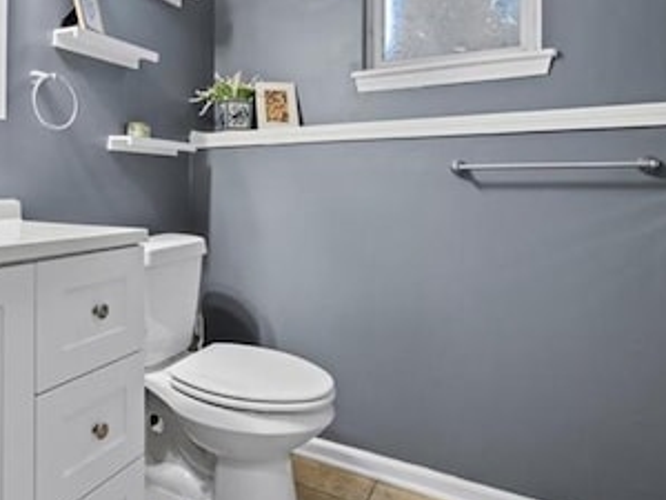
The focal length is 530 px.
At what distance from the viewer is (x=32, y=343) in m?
0.84

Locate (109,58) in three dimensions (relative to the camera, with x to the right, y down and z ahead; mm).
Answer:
(-736, -631, 1576)

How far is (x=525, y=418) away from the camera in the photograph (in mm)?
1866

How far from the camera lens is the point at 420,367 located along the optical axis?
1.95m

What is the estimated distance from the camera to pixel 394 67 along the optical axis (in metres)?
2.00

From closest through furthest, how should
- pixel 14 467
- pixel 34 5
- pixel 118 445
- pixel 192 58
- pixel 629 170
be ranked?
pixel 14 467, pixel 118 445, pixel 34 5, pixel 629 170, pixel 192 58

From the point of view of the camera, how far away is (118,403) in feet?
3.53

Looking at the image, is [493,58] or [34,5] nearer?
[34,5]

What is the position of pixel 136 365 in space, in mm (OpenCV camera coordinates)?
(-434, 249, 1121)

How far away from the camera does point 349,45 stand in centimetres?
205

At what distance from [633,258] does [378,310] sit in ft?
2.38

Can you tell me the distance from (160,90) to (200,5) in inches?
19.1

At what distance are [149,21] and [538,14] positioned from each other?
132 cm

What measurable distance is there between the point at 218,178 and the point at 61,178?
2.44 feet

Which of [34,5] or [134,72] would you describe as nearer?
[34,5]

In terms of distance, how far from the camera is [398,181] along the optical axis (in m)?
1.91

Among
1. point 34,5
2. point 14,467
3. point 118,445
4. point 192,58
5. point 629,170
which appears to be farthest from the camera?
point 192,58

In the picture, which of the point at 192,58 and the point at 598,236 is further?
the point at 192,58

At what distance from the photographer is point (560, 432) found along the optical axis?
184 centimetres

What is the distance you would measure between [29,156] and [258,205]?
3.03 feet

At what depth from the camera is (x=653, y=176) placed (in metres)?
1.69

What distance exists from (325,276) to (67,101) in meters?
1.10

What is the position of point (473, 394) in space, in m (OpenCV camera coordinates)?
(0.40, 0.43, 1.91)
